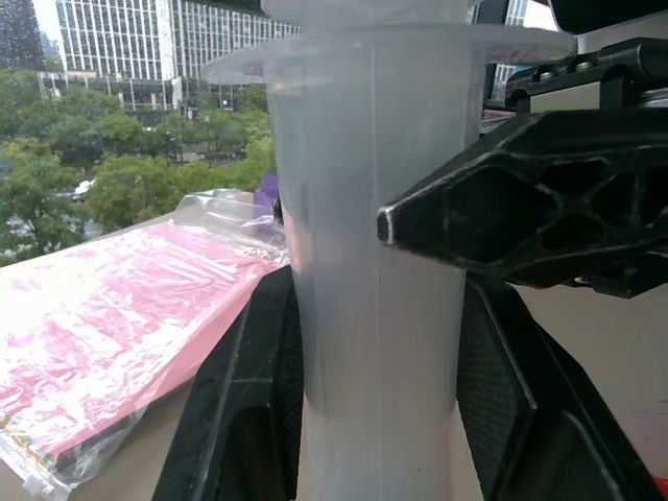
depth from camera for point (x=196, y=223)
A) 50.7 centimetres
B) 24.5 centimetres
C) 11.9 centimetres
A) 50.7 centimetres
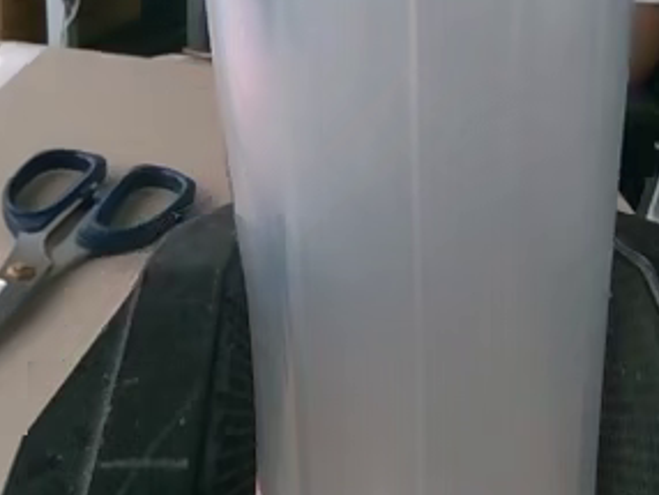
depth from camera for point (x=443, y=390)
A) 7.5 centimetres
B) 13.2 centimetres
A) 7.5 centimetres
